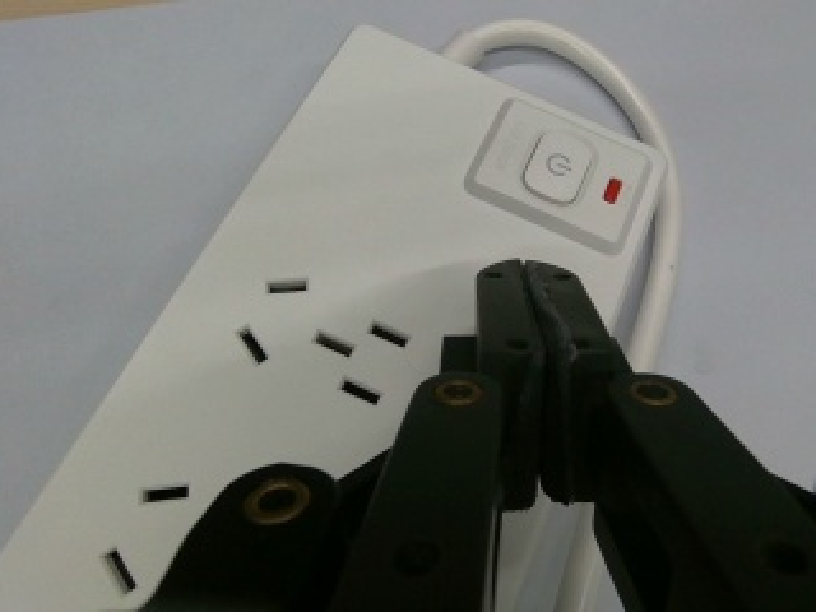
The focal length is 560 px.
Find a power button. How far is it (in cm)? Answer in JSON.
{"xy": [562, 159], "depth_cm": 12.7}
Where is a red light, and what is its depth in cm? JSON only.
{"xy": [613, 187], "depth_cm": 12.7}
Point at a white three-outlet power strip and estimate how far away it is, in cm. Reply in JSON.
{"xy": [429, 177], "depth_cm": 12.5}
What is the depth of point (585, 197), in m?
0.13
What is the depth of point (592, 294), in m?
0.12
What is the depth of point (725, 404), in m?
0.14
